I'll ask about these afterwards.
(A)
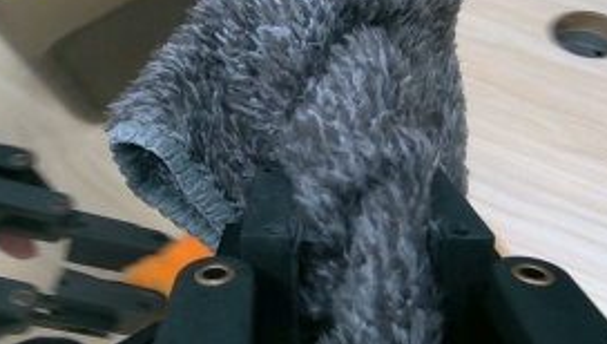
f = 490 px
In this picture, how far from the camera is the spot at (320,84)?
3.3 in from the camera.

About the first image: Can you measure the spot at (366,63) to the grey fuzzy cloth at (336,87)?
Roughly 0.3 in.

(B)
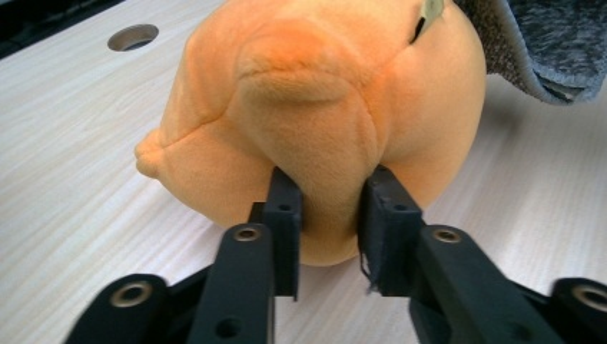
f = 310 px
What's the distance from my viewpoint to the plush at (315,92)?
3.1 in or so.

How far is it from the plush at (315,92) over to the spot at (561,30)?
Looks like 5.2 in.

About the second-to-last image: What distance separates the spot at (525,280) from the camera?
2.6 in or so.

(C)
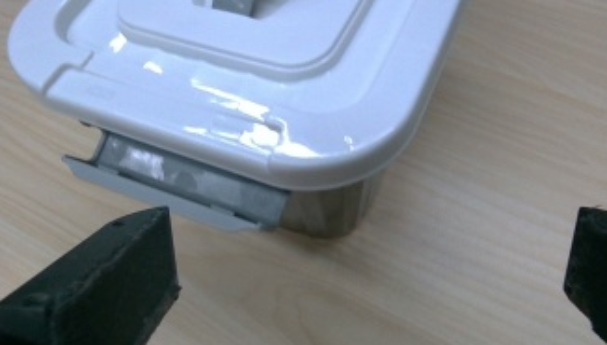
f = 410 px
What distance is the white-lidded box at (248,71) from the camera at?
6.2 in.

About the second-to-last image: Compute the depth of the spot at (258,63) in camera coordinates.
The camera is 3.1 in from the spot at (258,63).

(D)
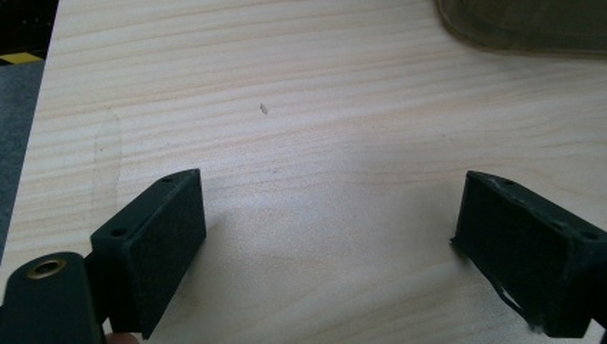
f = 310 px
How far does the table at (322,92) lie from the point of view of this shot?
The table at (322,92) sits about 5.1 in away.

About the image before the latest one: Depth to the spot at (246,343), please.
Its depth is about 9.0 in.

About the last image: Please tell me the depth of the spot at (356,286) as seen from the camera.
Around 3.7 in.

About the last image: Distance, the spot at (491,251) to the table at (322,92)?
Roughly 3.4 in.

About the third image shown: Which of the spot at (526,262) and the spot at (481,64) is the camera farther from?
The spot at (481,64), it's more distant.

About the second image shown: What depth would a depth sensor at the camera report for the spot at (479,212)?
6.4 in from the camera.

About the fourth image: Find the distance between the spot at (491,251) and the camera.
I'd say 2.9 in.

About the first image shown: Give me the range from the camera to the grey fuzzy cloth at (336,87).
Close to 3.2 in.

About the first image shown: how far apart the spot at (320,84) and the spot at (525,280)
Close to 1.7 in.

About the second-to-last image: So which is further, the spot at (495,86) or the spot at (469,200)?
The spot at (495,86), I'd say.

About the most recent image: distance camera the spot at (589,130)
4.7 in or so.

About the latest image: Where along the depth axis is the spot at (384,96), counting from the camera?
5.1 in, roughly.

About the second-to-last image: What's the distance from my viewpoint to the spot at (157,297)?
The camera is 3.2 in from the spot at (157,297).

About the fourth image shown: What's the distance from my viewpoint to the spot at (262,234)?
Looks like 4.0 in.

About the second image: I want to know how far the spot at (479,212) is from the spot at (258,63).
About 5.6 in, straight-line.

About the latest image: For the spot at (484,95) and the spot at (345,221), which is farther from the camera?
It would be the spot at (484,95).

